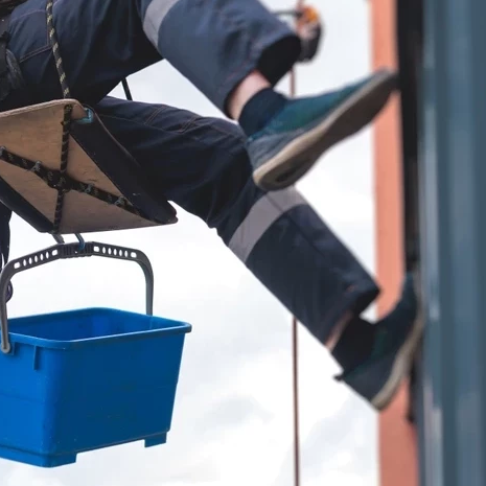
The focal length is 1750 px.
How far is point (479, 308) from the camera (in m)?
2.39
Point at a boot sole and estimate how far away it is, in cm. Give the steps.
Location: (326, 134)
Opposite edges: (259, 187), (396, 77)
Apparent size = sqrt((396 - 259)^2 + (187 - 77)^2) = 176 px
Real size ≈ 26.1 cm
Depth = focal length * real size / apparent size = 1750 * 26.1 / 176 = 259.5 cm
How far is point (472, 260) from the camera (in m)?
2.40
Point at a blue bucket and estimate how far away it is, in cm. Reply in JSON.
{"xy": [74, 384], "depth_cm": 368.1}
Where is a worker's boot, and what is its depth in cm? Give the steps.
Location: (314, 129)
Opposite edges: (253, 174), (395, 74)
Apparent size = sqrt((395 - 253)^2 + (174 - 74)^2) = 174 px
Real size ≈ 26.3 cm
Depth = focal length * real size / apparent size = 1750 * 26.3 / 174 = 264.5 cm
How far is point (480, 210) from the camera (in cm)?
238.8
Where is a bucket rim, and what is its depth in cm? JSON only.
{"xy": [84, 342], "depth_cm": 365.1}
